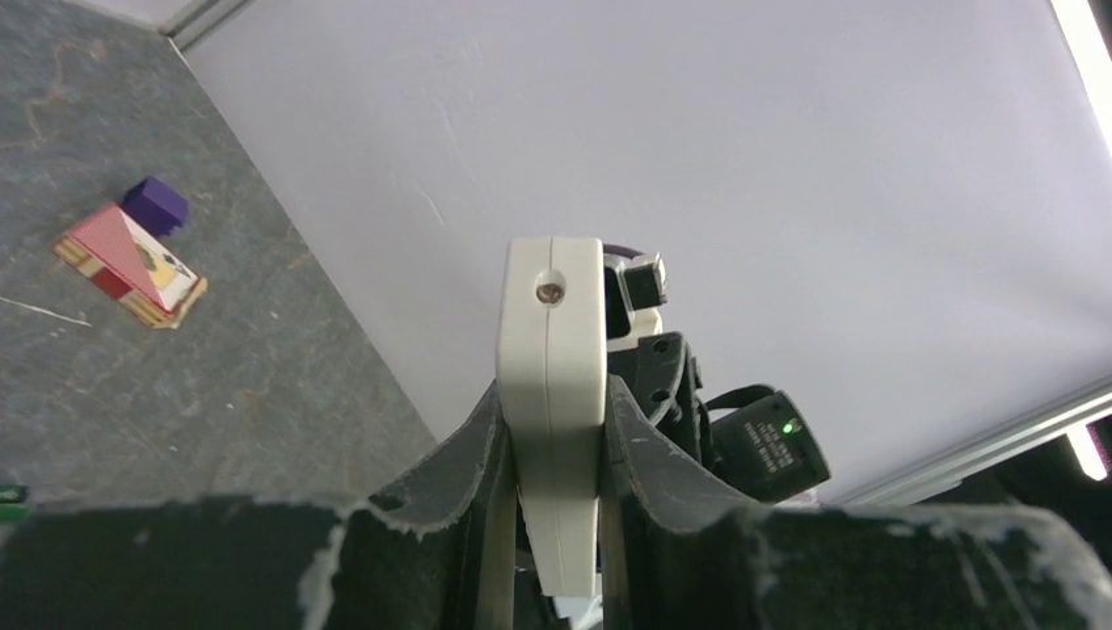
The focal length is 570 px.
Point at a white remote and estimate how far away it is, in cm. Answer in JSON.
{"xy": [552, 341], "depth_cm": 10.2}
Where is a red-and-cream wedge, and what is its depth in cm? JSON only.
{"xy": [127, 263], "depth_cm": 45.2}
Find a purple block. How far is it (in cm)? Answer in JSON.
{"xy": [158, 205], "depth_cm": 49.9}
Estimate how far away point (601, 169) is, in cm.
74.2
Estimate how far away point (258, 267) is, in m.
0.635
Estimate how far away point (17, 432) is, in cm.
34.5
